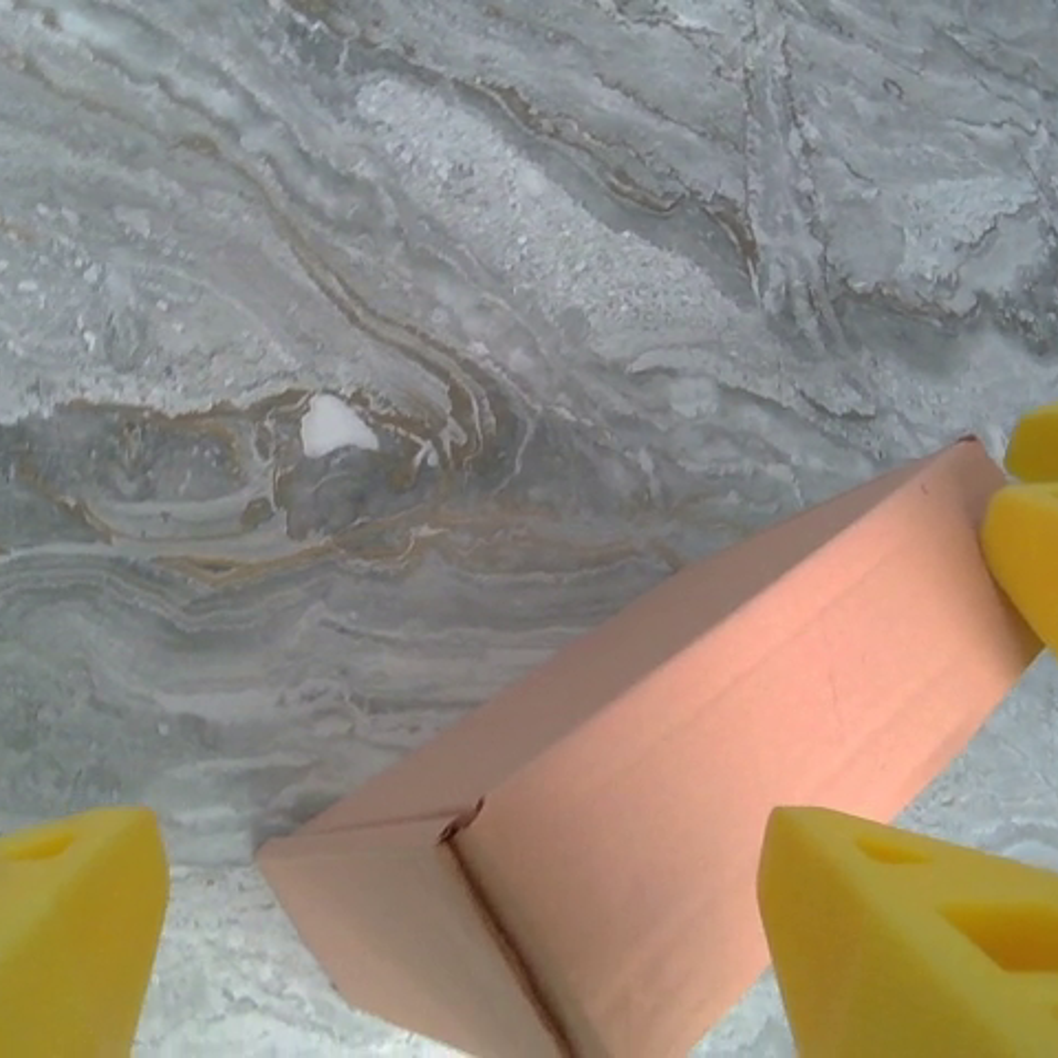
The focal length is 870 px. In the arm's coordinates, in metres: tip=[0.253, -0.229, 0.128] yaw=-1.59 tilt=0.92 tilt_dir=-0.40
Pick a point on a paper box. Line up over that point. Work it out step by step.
Paper box: at (534, 891)
Going straight down, the gripper lands at: (354, 861)
Offset right in the picture ≈ 0.015 m
Offset up in the picture ≈ -0.004 m
Picture right, in the arm's axes = (cos(yaw), sin(yaw)) = (cos(-1.59), sin(-1.59)) = (-0.019, -1.000)
Picture up, in the arm's axes = (-sin(yaw), cos(yaw)) = (1.000, -0.019)
Move = offset right * picture right + offset up * picture up = 0.015 * (-0.019, -1.000) + (-0.004) * (1.000, -0.019) = (-0.004, -0.015) m
New position = tip + move = (0.253, -0.229) + (-0.004, -0.015) = (0.249, -0.244) m
Length of the move = sqrt((-0.004)^2 + (-0.015)^2) = 0.016 m
Lined up before the move (within 0.02 m)? 0.016 < 0.02, so yes
